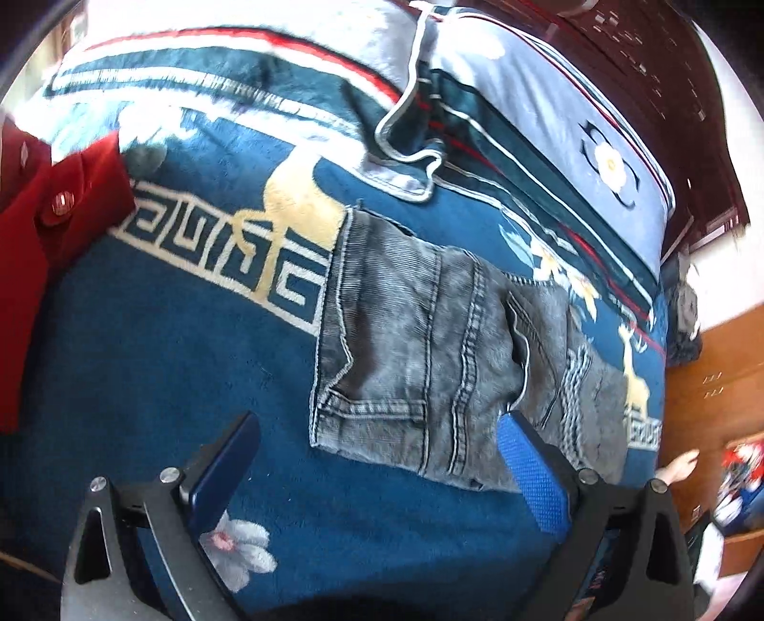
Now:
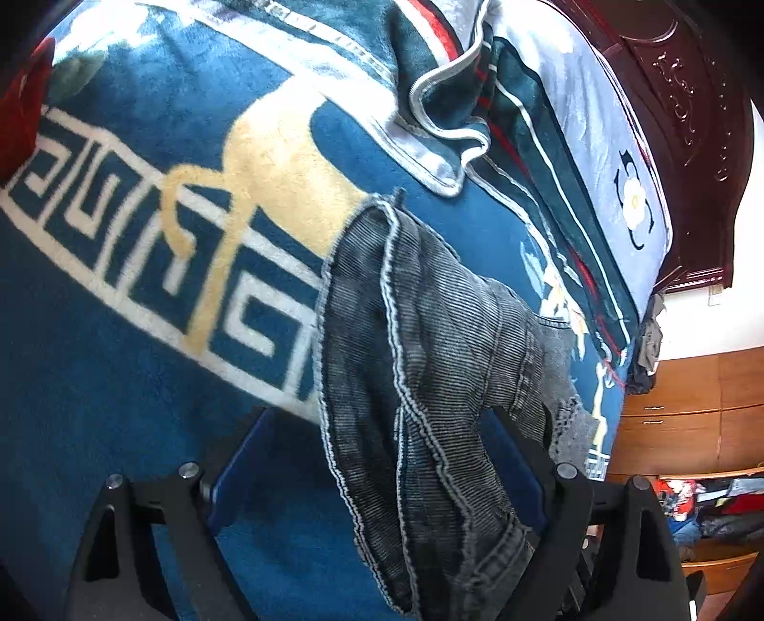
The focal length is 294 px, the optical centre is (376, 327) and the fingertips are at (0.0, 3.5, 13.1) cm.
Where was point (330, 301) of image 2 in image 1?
[331, 270]
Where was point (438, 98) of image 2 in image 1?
[397, 135]
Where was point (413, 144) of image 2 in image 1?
[385, 172]
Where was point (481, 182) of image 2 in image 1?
[450, 186]
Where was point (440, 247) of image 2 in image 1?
[388, 226]
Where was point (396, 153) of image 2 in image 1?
[372, 181]
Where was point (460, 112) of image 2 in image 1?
[416, 139]
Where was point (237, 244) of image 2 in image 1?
[279, 247]
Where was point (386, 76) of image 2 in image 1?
[353, 131]
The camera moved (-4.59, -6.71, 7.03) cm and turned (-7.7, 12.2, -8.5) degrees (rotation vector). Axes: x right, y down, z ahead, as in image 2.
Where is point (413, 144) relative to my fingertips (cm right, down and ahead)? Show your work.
Match in image 1: (385, 172)
Lens distortion: large, but it mostly cancels out here
With the camera's turn undone = (385, 172) rotated by (7.7, -12.2, 8.5) degrees = (348, 114)
Shift in x = 348 - 413 = -65 px
Pixels from centre = 348 - 376 = -28 px
Depth = (focal length × move right - pixels from centre × move ahead) / shift = (294 × (-4.59) - (-28) × 7.03) / (-65) = (-1349.46 - (-196.84)) / (-65) = -1152.62 / (-65) = 17.7 cm
Right of the camera ≈ 2.6 cm
Down from the camera ≈ -12.9 cm
Offset = (right, down, depth) - fingertips = (2.6, -12.9, 17.7) - (0.0, 3.5, 13.1) = (2.6, -16.4, 4.6) cm
Between the fingers? no
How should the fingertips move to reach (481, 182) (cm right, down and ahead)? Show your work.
Match in image 1: (450, 186)
Lens distortion: large, but it mostly cancels out here
With the camera's turn undone = (450, 186) rotated by (7.7, -12.2, 8.5) degrees = (413, 149)
Shift in x = 413 - 481 = -68 px
Pixels from centre = 413 - 376 = 37 px
Depth = (focal length × move right - pixels from centre × move ahead) / shift = (294 × (-4.59) - 37 × 7.03) / (-68) = (-1349.46 - 260.11) / (-68) = -1609.57 / (-68) = 23.7 cm
Right of the camera ≈ 9.7 cm
Down from the camera ≈ -13.5 cm
Offset = (right, down, depth) - fingertips = (9.7, -13.5, 23.7) - (0.0, 3.5, 13.1) = (9.7, -17.0, 10.6) cm
Between the fingers? no
